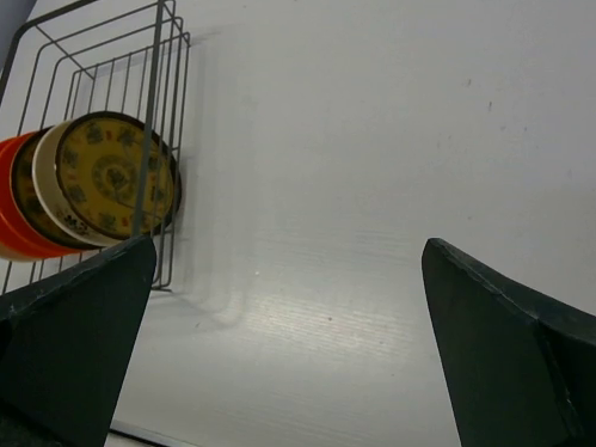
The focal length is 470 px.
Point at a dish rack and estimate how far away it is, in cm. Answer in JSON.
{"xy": [111, 50], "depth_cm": 73.5}
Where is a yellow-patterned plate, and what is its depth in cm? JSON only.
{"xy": [100, 148], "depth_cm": 50.7}
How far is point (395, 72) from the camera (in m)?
0.52
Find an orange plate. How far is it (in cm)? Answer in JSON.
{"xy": [8, 209], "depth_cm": 47.7}
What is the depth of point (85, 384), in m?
0.10
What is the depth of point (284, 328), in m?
0.46
